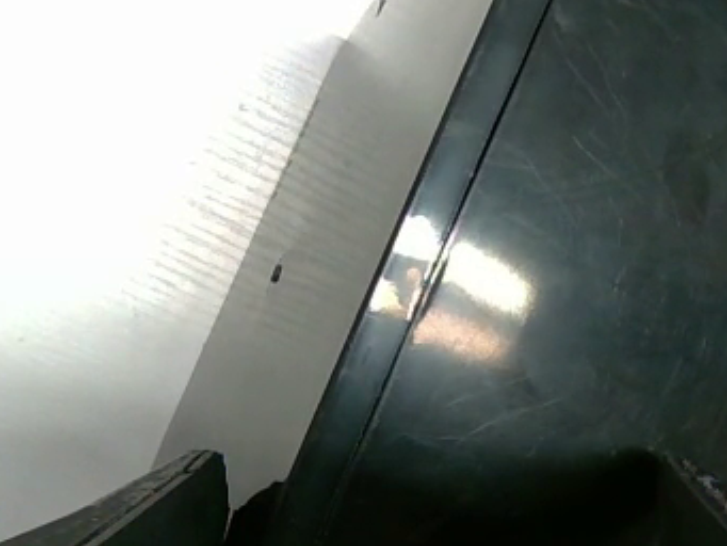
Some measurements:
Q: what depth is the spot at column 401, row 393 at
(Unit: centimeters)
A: 12 centimeters.
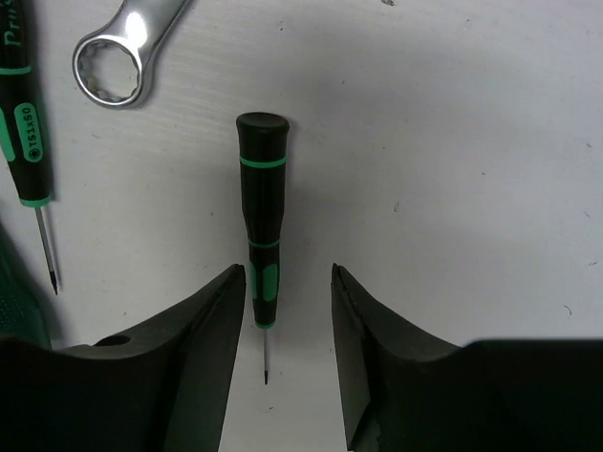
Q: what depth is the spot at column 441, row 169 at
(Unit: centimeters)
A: 15 centimeters.
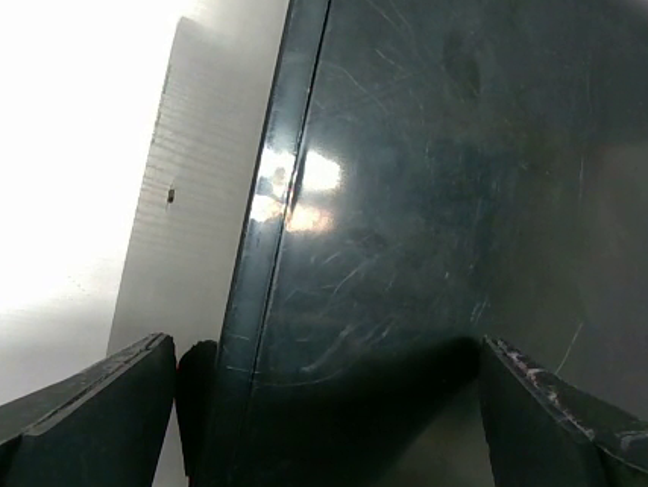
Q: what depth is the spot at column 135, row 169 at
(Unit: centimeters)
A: 29 centimeters.
